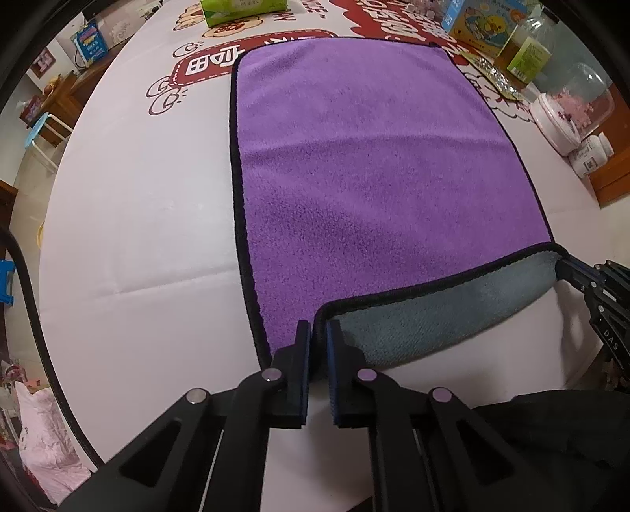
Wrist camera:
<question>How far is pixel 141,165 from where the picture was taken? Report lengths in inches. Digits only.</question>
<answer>6.4</answer>
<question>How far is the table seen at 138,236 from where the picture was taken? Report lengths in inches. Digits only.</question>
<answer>6.0</answer>
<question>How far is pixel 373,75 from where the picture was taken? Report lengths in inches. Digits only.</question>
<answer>7.2</answer>
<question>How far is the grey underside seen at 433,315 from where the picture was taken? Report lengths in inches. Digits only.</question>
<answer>5.5</answer>
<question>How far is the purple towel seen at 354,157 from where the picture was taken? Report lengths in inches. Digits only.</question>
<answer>6.4</answer>
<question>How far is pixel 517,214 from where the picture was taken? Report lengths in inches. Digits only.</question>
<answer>6.5</answer>
